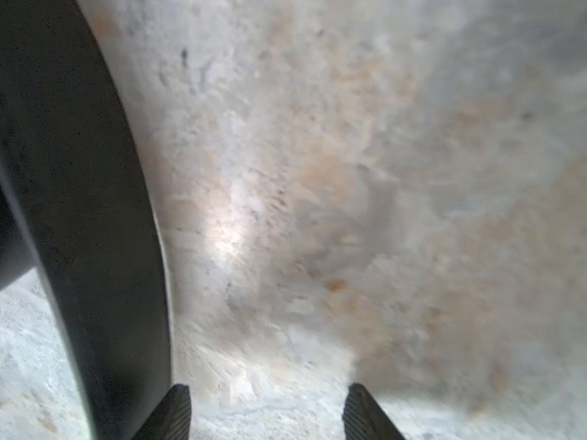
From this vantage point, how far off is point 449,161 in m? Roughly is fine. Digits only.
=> 0.07
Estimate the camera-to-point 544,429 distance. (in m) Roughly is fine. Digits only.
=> 0.10
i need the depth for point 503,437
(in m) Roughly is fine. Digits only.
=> 0.10
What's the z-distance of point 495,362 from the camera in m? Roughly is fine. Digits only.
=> 0.09
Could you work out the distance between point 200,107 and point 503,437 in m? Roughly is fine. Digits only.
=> 0.13
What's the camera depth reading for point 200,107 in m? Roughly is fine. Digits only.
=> 0.08
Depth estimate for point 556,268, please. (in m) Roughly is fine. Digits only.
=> 0.08
